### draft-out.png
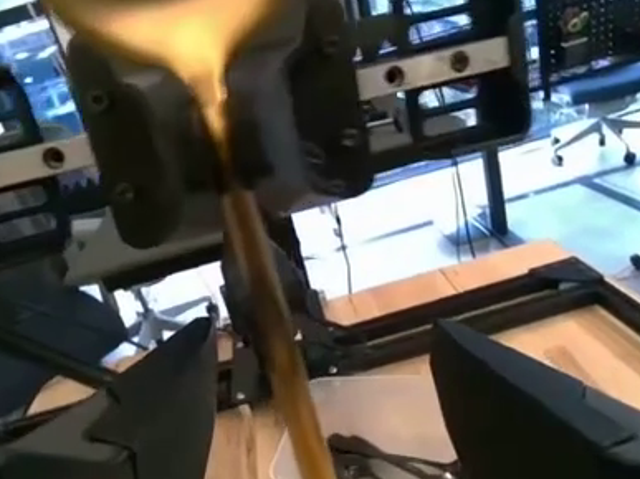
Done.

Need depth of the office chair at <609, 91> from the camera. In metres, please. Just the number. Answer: 3.07
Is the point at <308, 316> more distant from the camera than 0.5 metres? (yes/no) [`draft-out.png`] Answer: Yes
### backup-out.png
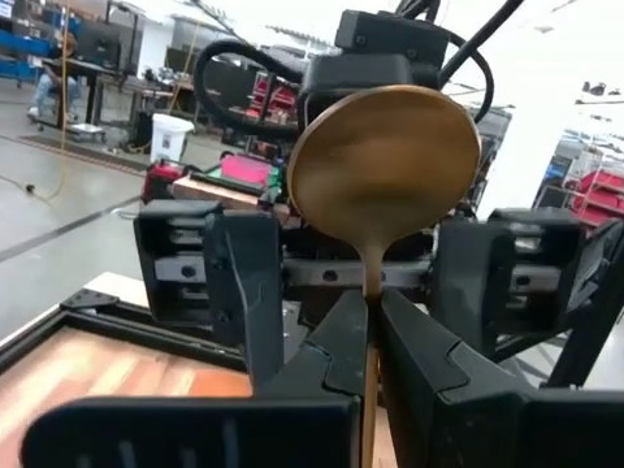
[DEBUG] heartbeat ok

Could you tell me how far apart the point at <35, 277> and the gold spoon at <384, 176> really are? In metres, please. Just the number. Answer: 2.79
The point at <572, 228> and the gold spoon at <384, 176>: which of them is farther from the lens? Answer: point at <572, 228>
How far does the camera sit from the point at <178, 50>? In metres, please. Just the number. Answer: 4.95
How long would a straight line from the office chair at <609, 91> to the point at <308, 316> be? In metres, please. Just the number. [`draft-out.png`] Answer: 3.07
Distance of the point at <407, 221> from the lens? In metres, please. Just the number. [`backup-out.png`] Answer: 0.09
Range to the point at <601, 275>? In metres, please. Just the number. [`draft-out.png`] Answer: 0.64
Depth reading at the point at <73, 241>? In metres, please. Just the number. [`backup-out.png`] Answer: 2.93
